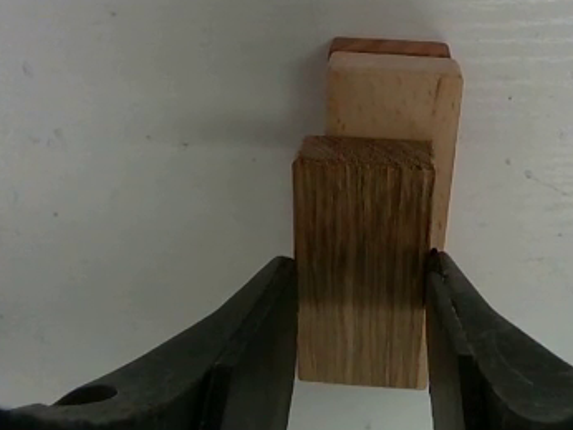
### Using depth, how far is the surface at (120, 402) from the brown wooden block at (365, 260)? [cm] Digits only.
7.6

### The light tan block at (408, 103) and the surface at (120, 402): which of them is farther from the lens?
light tan block at (408, 103)

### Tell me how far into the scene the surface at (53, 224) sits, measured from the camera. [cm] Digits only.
20.4

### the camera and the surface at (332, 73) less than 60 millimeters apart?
No

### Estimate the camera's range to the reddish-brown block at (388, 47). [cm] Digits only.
15.6

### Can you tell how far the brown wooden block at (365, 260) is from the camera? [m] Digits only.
0.141

